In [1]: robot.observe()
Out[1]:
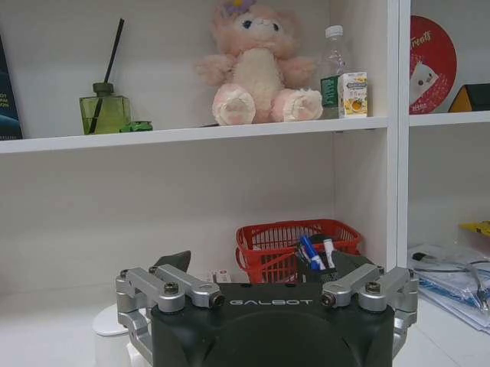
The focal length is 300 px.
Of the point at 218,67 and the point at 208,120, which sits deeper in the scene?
The point at 208,120
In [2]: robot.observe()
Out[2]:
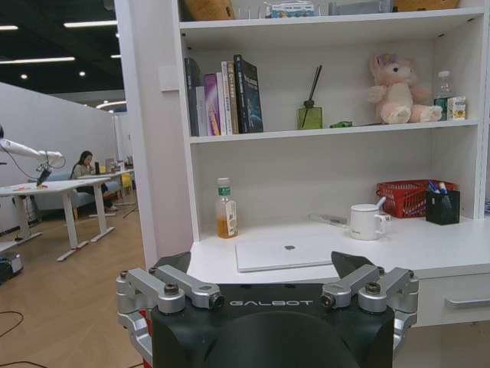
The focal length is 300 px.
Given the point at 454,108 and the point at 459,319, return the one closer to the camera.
The point at 459,319
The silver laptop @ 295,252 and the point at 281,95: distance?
0.646m
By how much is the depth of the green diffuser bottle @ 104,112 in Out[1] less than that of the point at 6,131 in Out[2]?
3.141m
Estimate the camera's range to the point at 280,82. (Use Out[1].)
0.598m
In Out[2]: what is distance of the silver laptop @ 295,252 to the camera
0.822m
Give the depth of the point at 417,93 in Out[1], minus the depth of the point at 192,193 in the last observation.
-0.318m
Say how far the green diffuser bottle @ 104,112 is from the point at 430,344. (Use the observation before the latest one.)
0.725m
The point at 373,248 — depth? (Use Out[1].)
0.580m
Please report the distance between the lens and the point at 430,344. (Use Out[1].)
0.451m
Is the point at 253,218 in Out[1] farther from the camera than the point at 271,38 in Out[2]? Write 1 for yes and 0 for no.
0
